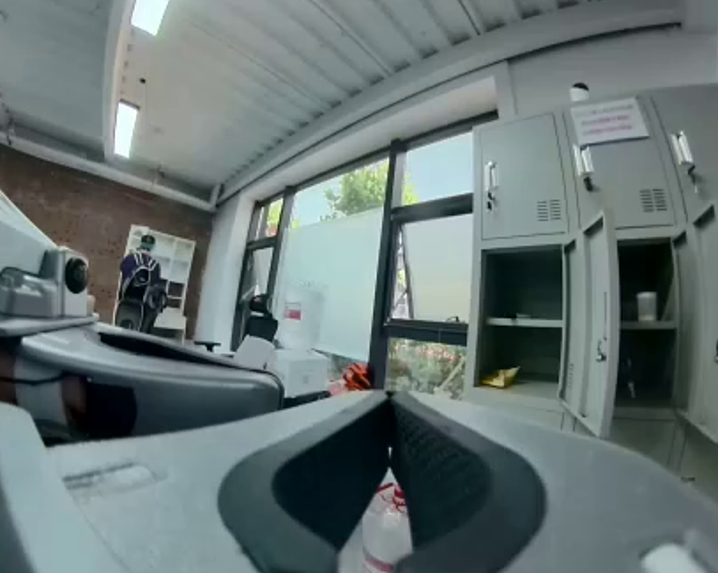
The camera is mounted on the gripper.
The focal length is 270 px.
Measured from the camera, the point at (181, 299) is 157.2 inches away.
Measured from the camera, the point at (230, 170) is 139.4 inches away.
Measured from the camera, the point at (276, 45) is 58.0 inches away.
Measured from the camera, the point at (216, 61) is 63.1 inches away.
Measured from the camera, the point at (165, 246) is 148.7 inches away.
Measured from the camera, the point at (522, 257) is 31.6 inches away.
